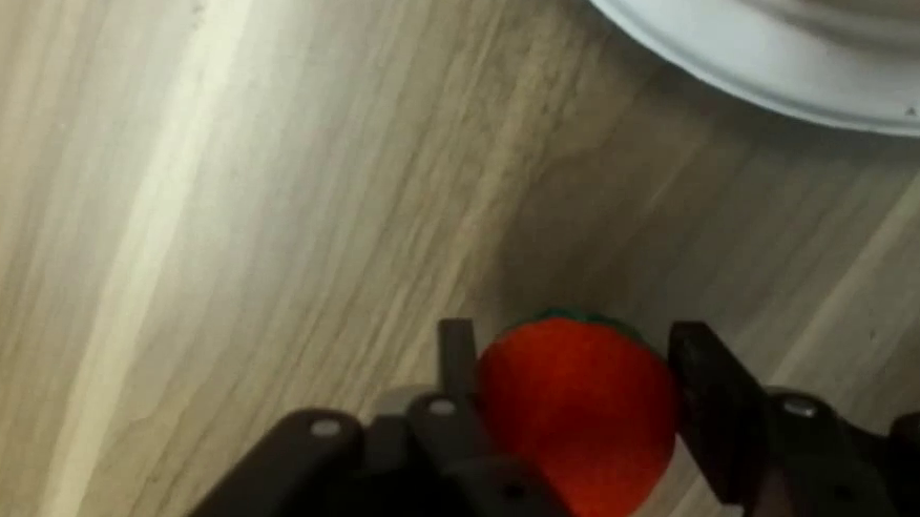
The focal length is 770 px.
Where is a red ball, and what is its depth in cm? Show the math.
Position in the image: (578, 416)
Edge pixels: (506, 332), (659, 479)
Size in pixels = √((659 - 506)² + (479 - 332)²) = 212 px
Physical size ≈ 4.2 cm
Depth = focal length · physical size / size in pixels = 770 · 4.2 / 212 = 15.3 cm
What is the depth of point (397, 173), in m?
0.182
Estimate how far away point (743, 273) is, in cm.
18.5
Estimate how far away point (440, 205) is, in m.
0.185
